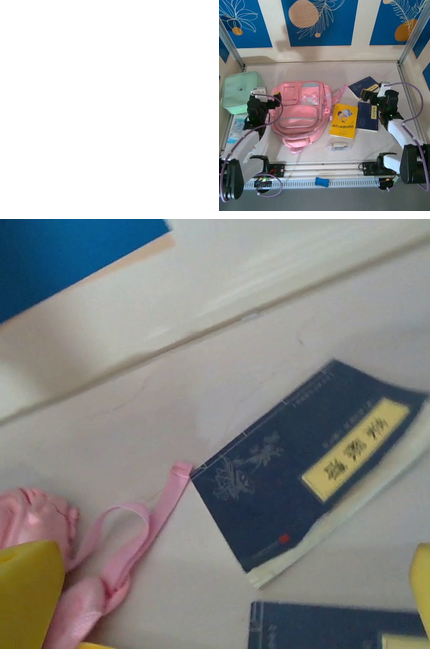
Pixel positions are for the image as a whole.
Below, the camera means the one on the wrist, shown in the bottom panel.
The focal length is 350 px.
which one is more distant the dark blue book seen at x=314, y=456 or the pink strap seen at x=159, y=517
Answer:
the pink strap
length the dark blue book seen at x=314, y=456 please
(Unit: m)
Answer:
0.18 meters
